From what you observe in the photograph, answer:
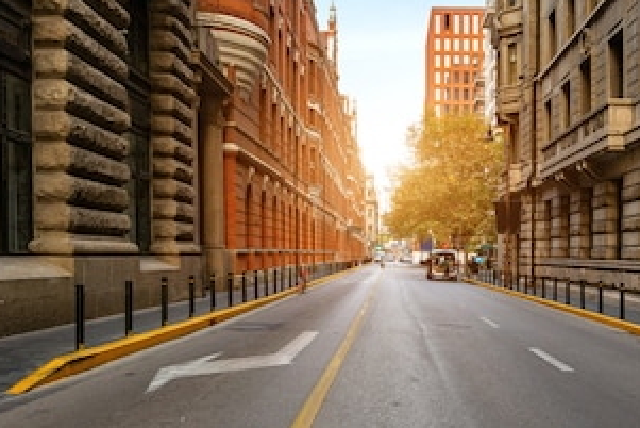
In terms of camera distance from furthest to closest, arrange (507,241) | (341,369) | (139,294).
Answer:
(507,241) → (139,294) → (341,369)

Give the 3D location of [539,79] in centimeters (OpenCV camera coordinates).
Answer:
(1104, -674, 3564)

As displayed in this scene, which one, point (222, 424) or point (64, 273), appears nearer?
point (222, 424)

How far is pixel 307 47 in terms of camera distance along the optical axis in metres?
58.4

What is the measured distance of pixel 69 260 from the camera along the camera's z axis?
14.4 m

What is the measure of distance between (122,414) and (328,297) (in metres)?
19.4

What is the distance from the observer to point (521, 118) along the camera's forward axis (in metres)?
39.1

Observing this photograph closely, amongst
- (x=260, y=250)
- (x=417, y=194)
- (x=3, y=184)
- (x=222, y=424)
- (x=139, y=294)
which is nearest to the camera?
(x=222, y=424)

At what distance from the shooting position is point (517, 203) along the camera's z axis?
129 feet

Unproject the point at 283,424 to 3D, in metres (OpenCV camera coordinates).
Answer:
(-0.30, 1.91, 7.04)

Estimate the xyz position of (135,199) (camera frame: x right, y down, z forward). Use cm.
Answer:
(-482, -45, 2018)

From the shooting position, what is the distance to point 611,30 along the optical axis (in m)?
24.0

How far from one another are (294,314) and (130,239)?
463 centimetres

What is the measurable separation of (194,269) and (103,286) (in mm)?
6887

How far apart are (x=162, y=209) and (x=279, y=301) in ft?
19.2

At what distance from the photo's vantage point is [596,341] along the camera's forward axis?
13.5 m

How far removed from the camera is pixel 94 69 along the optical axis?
51.0 ft

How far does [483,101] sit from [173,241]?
60059 millimetres

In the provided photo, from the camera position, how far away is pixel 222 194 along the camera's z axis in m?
27.8

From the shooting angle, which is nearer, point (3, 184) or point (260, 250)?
point (3, 184)

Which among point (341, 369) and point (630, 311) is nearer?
point (341, 369)

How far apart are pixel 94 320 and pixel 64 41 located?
5487 mm

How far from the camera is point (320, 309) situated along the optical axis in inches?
819
